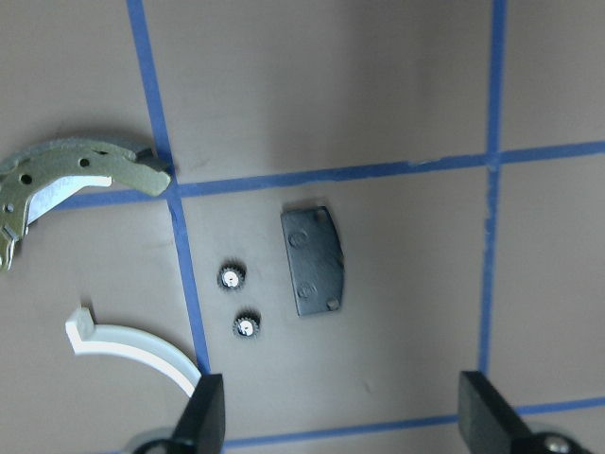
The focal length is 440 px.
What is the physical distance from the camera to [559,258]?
1.347 ft

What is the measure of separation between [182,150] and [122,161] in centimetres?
4.9

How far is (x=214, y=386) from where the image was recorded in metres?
0.137

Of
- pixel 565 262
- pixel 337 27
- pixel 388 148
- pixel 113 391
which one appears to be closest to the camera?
pixel 337 27

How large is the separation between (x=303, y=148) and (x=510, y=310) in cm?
25.8

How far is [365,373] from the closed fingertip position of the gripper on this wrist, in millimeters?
302

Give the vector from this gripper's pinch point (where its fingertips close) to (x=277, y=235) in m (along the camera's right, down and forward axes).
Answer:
(-0.037, -0.052, 0.225)

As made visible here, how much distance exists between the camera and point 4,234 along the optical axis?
0.336 m

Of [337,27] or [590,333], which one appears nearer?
[337,27]

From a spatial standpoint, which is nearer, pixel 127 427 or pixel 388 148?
pixel 388 148

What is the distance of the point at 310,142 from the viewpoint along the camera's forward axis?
0.363 metres

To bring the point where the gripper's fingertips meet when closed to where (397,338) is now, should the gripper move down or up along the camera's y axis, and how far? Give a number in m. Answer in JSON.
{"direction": "down", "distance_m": 0.050}

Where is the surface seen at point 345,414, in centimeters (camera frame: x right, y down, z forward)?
(4.3, 19.6, 46.2)

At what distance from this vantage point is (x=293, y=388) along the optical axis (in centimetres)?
44.7

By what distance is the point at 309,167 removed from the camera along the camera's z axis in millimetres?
369

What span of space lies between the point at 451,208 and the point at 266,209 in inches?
6.42

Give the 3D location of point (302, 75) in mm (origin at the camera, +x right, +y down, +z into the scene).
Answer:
(-2, -121, 346)

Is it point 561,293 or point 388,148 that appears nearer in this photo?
point 388,148

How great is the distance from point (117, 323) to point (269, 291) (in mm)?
147

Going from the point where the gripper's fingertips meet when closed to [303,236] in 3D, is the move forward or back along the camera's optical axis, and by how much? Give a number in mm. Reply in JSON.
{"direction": "forward", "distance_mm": 216}

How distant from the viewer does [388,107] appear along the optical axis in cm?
35.6

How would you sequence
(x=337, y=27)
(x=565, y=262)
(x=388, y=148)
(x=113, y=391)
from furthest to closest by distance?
1. (x=113, y=391)
2. (x=565, y=262)
3. (x=388, y=148)
4. (x=337, y=27)

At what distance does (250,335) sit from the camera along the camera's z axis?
419mm

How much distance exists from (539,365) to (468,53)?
0.321m

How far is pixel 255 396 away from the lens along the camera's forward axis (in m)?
0.449

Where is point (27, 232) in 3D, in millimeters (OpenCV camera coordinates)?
(-238, 3, 375)

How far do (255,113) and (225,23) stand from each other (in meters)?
0.069
